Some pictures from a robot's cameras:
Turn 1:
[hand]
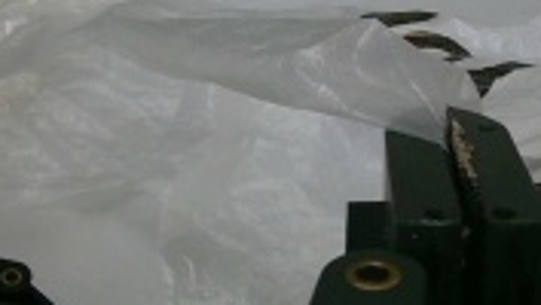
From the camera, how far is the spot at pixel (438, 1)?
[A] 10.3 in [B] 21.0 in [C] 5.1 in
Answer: [A] 10.3 in
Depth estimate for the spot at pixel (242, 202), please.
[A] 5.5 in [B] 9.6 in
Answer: [B] 9.6 in
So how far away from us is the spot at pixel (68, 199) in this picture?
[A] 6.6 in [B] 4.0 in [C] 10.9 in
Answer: [C] 10.9 in
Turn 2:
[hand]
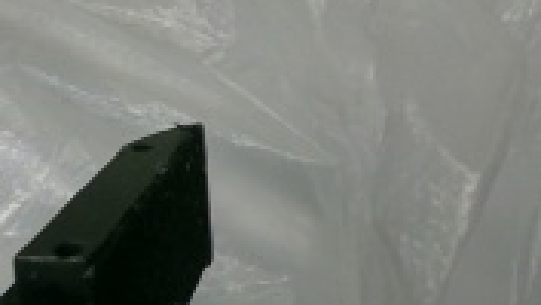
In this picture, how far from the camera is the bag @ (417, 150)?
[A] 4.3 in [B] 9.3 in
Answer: [A] 4.3 in
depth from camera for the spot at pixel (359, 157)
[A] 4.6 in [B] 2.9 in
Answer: [A] 4.6 in
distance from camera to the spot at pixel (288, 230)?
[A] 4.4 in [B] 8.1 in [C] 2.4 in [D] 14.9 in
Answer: [A] 4.4 in
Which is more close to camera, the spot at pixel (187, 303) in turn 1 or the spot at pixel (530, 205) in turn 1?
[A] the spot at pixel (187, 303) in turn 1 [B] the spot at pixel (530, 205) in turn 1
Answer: [B] the spot at pixel (530, 205) in turn 1
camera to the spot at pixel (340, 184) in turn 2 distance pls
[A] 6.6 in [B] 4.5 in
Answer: [B] 4.5 in
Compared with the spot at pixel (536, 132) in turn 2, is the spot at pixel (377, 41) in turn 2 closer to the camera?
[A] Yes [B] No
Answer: [B] No
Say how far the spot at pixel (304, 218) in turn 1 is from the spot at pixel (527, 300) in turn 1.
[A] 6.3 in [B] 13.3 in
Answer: [A] 6.3 in
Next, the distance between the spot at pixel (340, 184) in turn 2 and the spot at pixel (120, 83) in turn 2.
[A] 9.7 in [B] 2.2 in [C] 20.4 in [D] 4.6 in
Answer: [B] 2.2 in
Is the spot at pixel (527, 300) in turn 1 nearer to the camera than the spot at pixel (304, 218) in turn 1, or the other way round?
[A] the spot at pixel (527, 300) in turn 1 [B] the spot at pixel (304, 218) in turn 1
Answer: [A] the spot at pixel (527, 300) in turn 1
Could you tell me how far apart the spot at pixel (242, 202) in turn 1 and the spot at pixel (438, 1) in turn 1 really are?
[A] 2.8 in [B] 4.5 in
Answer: [B] 4.5 in
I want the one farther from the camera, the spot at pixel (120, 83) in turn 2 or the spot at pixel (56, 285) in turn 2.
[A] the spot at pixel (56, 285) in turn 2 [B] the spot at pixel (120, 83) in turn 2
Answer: [B] the spot at pixel (120, 83) in turn 2
